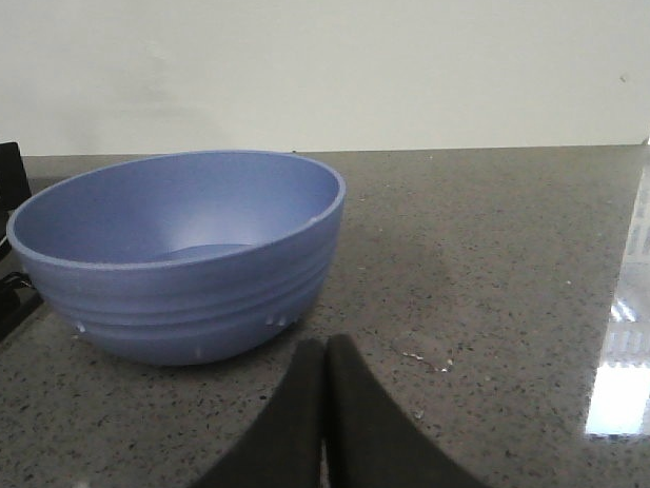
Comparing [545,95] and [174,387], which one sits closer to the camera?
[174,387]

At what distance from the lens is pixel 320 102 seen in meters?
0.546

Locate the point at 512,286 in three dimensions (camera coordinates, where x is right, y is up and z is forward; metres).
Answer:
(0.107, -0.024, 0.297)

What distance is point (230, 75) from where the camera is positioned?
1.769 ft

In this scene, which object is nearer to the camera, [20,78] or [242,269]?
[242,269]

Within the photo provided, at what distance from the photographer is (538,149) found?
0.540 metres

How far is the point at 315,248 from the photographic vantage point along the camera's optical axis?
0.207m

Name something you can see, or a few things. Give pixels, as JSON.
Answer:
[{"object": "light-blue ribbed bowl", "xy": [181, 258]}]

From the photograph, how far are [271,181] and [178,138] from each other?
0.999 feet

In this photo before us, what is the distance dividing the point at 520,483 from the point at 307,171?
179 mm

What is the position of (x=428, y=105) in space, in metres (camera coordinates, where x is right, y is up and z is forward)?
(0.108, 0.145, 0.540)

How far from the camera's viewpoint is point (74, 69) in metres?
0.545

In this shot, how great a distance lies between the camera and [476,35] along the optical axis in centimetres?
50.8

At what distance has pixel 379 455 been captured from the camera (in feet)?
0.230

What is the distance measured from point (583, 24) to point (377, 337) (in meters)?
0.417

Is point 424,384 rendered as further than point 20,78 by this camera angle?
No

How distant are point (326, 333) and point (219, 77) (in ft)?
1.222

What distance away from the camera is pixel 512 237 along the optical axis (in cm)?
35.4
